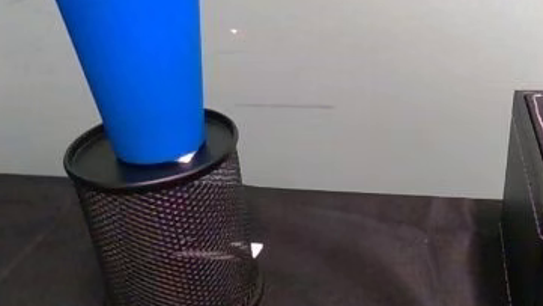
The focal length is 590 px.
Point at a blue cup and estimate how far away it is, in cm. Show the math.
Location: (133, 15)
Opposite edges: (81, 66), (200, 60)
Size in the image = √((200 − 81)² + (66 − 60)²) = 119 px
Actual size ≈ 5.0 cm
Distance = focal length × actual size ÷ size in the image = 590 × 5.0 ÷ 119 = 24.8 cm
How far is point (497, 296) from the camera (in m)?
0.314
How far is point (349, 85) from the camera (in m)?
0.671
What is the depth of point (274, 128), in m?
0.726
